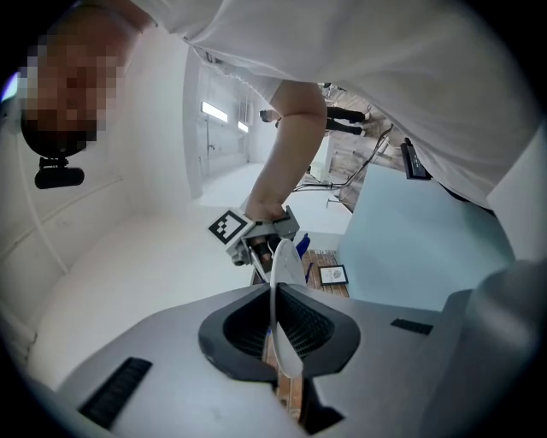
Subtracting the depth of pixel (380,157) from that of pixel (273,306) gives -52.5 in.
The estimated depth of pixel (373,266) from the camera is 22.8 in.
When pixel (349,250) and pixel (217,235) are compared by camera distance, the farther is pixel (349,250).
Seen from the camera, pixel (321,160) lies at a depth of 76.4 in.
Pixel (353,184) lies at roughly 80.9 in from the camera.
